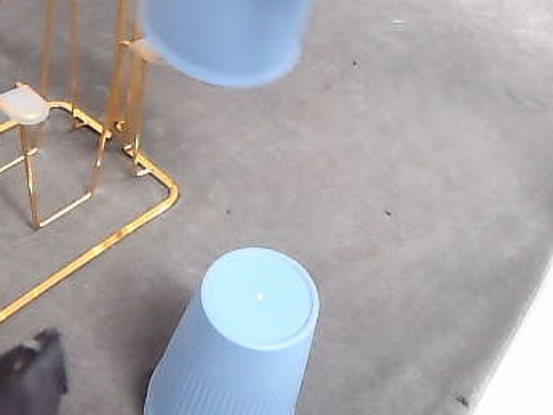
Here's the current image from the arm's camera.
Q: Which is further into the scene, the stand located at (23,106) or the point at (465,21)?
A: The point at (465,21).
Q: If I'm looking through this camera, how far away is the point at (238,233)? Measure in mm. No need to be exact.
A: 533 mm.
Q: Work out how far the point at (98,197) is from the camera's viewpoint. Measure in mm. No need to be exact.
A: 525 mm.
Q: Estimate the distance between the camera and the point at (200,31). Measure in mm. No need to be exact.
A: 332 mm.
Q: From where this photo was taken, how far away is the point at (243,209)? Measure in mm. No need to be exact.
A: 549 mm.
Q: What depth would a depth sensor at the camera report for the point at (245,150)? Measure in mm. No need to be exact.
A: 590 mm.
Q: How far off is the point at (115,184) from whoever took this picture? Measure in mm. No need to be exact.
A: 536 mm.
